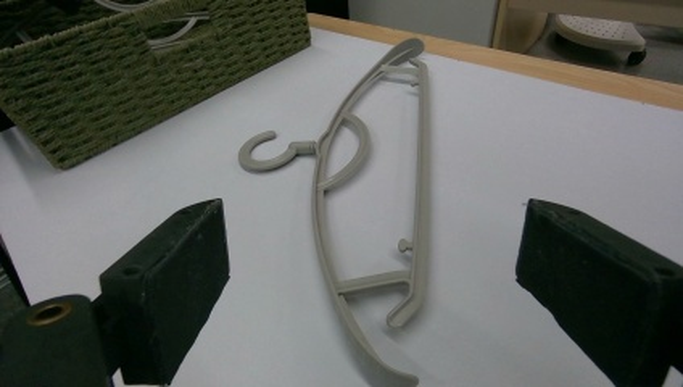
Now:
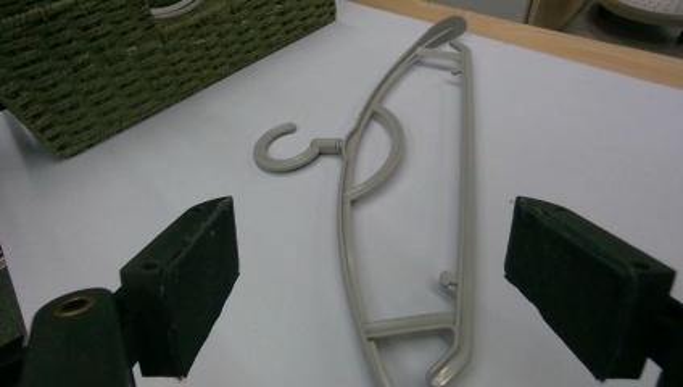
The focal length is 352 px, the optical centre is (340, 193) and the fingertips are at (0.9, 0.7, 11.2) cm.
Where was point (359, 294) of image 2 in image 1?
[330, 262]
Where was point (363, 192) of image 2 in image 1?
[334, 183]
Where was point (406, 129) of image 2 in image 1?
[372, 132]
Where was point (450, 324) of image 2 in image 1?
[406, 278]
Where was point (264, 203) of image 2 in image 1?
[248, 198]
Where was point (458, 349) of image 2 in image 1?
[412, 296]
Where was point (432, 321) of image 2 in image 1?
[391, 277]
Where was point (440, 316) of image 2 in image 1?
[398, 273]
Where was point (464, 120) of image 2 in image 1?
[421, 122]
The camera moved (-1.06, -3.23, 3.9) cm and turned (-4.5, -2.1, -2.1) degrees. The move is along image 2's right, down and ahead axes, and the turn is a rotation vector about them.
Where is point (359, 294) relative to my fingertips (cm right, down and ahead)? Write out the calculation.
In image 1: (330, 262)
Lens distortion: small
With the camera's turn undone = (330, 262) rotated by (4.5, 2.1, 2.1) degrees = (341, 233)
Shift in y = 233 − 294 = -61 px
Pixels from centre = 233 − 193 = 40 px
Depth = (focal length × move down − pixels from centre × move ahead) ÷ shift = (352 × (-3.23) − 40 × 3.9) ÷ (-61) = (-1136.96 − 156) ÷ (-61) = -1292.96 ÷ (-61) = 21.2 cm
Right of the camera = (x − centre x) × depth ÷ focal length = (359 − 340) × 21.2 ÷ 352 = 1.1 cm
Down from the camera = (y − centre y) × depth ÷ focal length = (294 − 193) × 21.2 ÷ 352 = 6.1 cm
Offset = (right, down, depth) − fingertips = (1.1, 6.1, 21.2) − (0.9, 0.7, 11.2) = (0.2, 5.4, 10.0) cm
Would closing now pinch that exact spot? no
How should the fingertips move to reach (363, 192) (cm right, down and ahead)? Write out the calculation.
In image 1: (334, 183)
Lens distortion: small
With the camera's turn undone = (334, 183) rotated by (4.5, 2.1, 2.1) degrees = (348, 155)
Shift in y = 155 − 192 = -37 px
Pixels from centre = 155 − 193 = -38 px
Depth = (focal length × move down − pixels from centre × move ahead) ÷ shift = (352 × (-3.23) − (-38) × 3.9) ÷ (-37) = (-1136.96 − (-148.2)) ÷ (-37) = -988.76 ÷ (-37) = 26.7 cm
Right of the camera = (x − centre x) × depth ÷ focal length = (363 − 340) × 26.7 ÷ 352 = 1.7 cm
Down from the camera = (y − centre y) × depth ÷ focal length = (192 − 193) × 26.7 ÷ 352 = -0.1 cm
Offset = (right, down, depth) − fingertips = (1.7, -0.1, 26.7) − (0.9, 0.7, 11.2) = (0.8, -0.8, 15.5) cm
Would closing now pinch that exact spot? no
